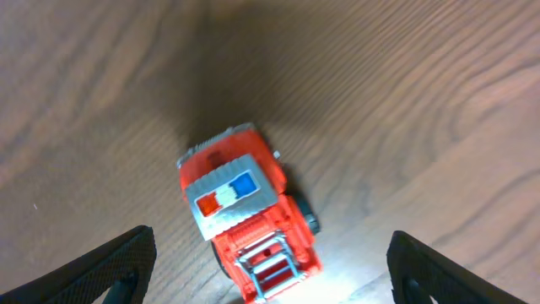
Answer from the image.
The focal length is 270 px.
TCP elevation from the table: 4 in
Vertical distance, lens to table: 8 in
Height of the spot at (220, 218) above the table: 3 in
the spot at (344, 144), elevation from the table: 0 in
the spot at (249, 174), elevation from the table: 3 in
